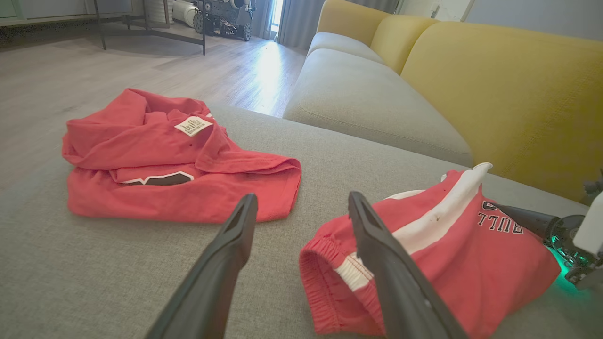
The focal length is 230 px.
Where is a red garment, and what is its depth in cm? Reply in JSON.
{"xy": [126, 146], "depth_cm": 22.1}
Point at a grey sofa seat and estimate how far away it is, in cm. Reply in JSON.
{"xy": [93, 271], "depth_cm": 16.7}
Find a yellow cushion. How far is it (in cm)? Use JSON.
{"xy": [401, 28], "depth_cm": 164.8}
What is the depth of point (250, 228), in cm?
9.1
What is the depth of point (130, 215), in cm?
18.7
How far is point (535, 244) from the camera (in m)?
0.223
